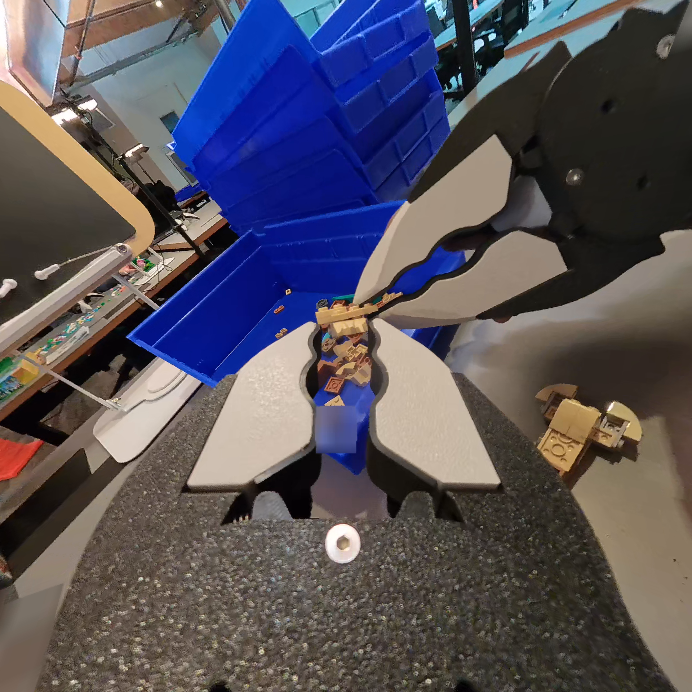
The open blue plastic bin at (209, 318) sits 38.0cm from the camera.
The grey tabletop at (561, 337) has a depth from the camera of 22.0cm.
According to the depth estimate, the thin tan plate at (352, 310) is 14.3cm from the camera.
